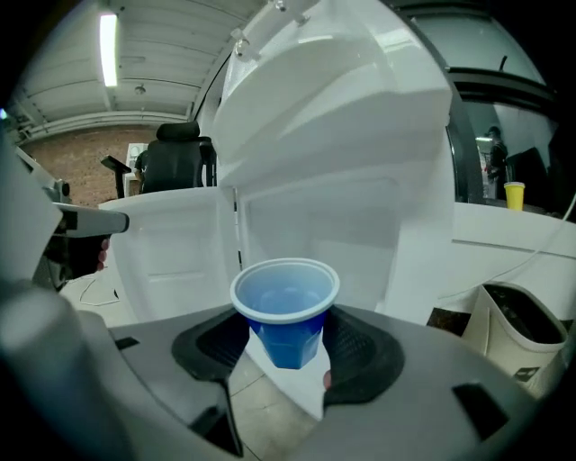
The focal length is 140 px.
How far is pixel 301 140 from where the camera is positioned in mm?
98

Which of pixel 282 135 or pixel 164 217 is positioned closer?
pixel 282 135

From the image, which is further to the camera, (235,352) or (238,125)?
(238,125)

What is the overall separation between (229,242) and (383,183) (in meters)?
0.250

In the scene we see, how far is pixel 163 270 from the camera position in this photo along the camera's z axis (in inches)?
8.74

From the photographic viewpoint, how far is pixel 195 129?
2.490 ft

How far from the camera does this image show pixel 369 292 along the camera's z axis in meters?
0.253

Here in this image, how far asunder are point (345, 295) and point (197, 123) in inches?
54.12

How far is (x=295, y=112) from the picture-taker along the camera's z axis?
7.9 cm

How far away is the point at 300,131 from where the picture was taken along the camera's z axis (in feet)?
0.290

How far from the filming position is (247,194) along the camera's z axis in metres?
0.223

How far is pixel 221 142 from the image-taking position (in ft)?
0.491

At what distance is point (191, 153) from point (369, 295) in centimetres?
124.3

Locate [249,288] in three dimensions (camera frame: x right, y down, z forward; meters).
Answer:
(-0.027, 0.038, 0.090)

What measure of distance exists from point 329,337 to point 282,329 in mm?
36

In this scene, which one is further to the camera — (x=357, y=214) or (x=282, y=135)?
(x=357, y=214)

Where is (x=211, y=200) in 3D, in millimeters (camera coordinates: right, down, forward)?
(-145, -65, 233)
